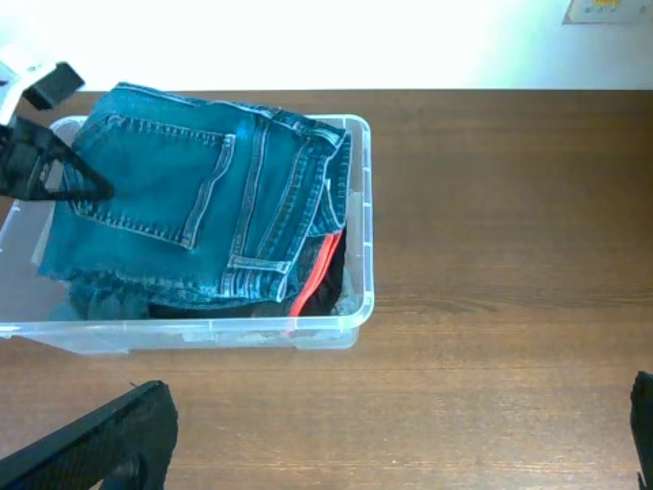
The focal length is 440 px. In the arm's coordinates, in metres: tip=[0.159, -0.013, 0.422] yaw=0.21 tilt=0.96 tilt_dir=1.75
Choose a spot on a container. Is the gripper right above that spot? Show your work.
Container: pixel (362, 294)
Where the gripper would land: (367, 484)
Error right in the picture: about -0.011 m
Error up in the picture: about 0.164 m
Picture right, in the arm's axes = (cos(yaw), sin(yaw)) = (cos(0.21), sin(0.21)) = (0.978, 0.208)
Picture up, in the arm's axes = (-sin(yaw), cos(yaw)) = (-0.208, 0.978)
Move = error right * picture right + error up * picture up = -0.011 * (0.978, 0.208) + 0.164 * (-0.208, 0.978) = (-0.045, 0.158) m
New position = tip + move = (0.159, -0.013) + (-0.045, 0.158) = (0.114, 0.145) m
Length of the move = sqrt((-0.045)^2 + 0.158^2) = 0.164 m
Lined up (within 0.02 m)? 0.164 >= 0.02, so no
